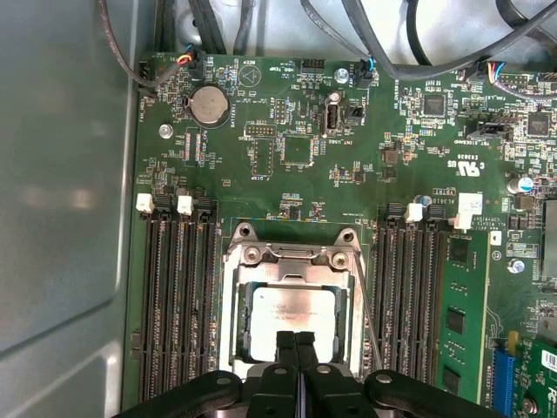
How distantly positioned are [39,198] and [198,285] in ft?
0.293

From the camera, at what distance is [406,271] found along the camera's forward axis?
0.604ft

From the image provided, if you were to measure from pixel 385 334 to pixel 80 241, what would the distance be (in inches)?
6.15

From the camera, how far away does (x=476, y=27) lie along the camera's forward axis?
0.201 meters

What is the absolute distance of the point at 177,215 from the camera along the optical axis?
0.183 meters

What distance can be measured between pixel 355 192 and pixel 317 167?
25mm

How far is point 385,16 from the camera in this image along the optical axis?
200mm

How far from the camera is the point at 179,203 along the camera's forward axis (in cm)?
17.0

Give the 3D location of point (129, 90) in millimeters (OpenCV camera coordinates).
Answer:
(-78, -65, 182)

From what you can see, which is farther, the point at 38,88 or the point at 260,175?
the point at 260,175

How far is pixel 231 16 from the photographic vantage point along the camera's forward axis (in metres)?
0.207

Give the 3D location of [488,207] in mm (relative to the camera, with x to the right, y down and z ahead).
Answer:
(116, -3, 187)

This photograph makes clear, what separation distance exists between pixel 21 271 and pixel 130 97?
107mm

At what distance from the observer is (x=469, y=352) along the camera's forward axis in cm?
15.9

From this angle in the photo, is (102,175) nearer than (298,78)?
Yes

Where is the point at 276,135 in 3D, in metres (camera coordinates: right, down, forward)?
(0.000, -0.042, 0.188)

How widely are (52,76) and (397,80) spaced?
0.163 metres

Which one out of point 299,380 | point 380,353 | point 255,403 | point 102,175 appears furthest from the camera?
point 380,353

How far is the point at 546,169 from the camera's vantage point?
187 millimetres

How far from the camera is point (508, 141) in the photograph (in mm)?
187

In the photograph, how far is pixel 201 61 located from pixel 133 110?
4.5 cm

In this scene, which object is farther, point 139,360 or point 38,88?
point 139,360

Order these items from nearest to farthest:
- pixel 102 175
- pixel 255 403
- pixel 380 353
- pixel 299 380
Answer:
pixel 255 403 < pixel 299 380 < pixel 102 175 < pixel 380 353
